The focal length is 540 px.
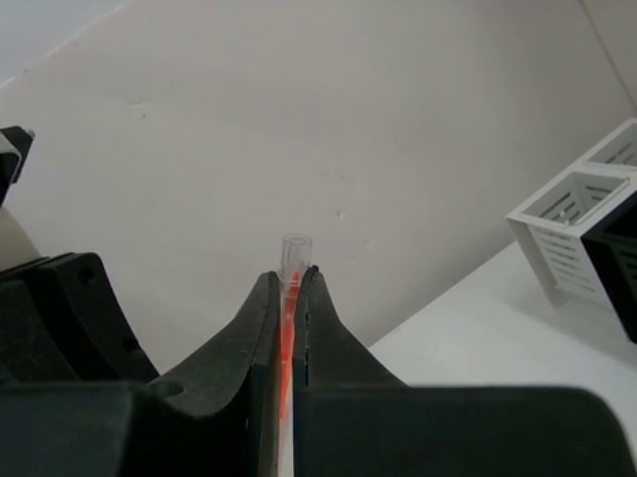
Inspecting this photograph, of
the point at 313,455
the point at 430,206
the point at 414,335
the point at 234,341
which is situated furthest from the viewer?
the point at 430,206

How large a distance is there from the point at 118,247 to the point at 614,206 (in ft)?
1.874

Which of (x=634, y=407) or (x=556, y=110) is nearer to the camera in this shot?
(x=634, y=407)

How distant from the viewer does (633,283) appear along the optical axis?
46.5 cm

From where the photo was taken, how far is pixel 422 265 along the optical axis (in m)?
0.792

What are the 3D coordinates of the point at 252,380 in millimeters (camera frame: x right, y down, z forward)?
(-9, 20, 77)

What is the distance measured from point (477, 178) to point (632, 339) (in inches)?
13.15

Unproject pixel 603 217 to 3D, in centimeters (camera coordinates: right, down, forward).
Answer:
(25.1, -1.9, 47.6)

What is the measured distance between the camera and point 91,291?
0.207m

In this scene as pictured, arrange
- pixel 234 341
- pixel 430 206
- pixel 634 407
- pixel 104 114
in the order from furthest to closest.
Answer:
1. pixel 430 206
2. pixel 104 114
3. pixel 634 407
4. pixel 234 341

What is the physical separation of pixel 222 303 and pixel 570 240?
0.447 metres

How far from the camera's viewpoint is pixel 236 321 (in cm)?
10.7

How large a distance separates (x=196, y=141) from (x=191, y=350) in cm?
28.5

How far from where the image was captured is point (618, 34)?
2.428 feet

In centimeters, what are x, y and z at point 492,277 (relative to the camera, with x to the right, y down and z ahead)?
(23.3, 5.2, 73.0)

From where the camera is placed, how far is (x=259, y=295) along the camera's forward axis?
0.123m

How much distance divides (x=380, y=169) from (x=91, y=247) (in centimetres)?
39.8

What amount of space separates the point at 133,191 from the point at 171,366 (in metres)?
0.247

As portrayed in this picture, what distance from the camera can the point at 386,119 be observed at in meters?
0.737

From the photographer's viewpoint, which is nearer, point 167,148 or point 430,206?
point 167,148

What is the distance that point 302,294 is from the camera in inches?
4.84

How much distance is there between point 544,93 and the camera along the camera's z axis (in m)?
0.775

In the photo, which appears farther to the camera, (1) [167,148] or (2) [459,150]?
(2) [459,150]
